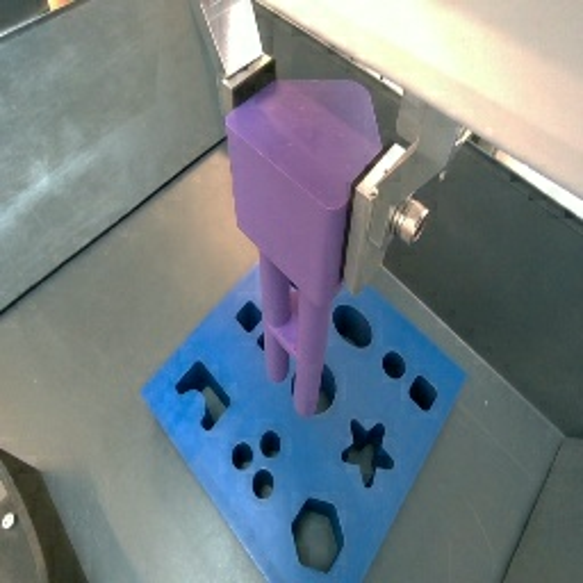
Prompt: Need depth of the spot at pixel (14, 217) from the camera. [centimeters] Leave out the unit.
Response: 43.4

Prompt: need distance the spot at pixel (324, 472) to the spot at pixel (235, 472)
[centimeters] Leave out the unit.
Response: 7.7

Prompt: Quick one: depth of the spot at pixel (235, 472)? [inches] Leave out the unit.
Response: 12.1

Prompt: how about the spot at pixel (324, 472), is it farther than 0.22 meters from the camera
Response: Yes.

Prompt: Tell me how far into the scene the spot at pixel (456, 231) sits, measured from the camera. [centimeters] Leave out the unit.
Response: 36.1

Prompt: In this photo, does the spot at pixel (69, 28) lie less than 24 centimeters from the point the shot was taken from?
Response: No.

